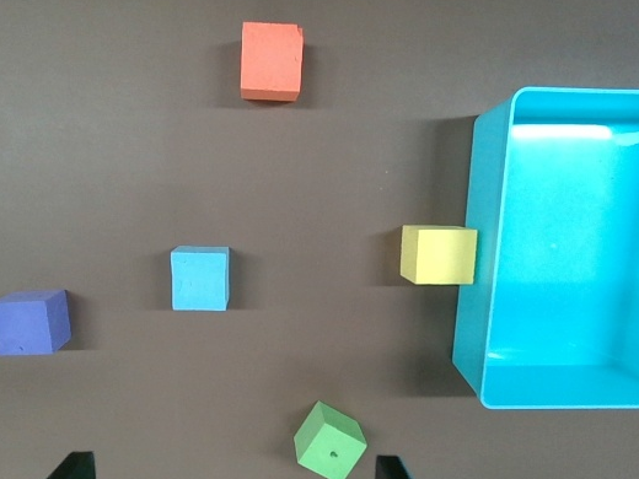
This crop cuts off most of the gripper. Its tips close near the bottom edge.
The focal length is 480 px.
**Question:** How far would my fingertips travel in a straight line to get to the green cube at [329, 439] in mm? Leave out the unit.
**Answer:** 409

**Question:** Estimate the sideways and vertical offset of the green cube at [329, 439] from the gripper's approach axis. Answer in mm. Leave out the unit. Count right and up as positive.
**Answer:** (83, -153)

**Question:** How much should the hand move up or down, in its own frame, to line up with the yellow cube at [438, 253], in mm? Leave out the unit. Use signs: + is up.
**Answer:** 61

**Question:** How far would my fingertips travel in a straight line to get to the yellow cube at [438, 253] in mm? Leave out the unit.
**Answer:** 405

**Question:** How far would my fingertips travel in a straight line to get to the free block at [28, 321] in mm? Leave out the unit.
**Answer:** 430

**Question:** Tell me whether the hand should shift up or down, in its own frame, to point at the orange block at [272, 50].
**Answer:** up

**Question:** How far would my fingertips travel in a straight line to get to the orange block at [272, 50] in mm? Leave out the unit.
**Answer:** 419

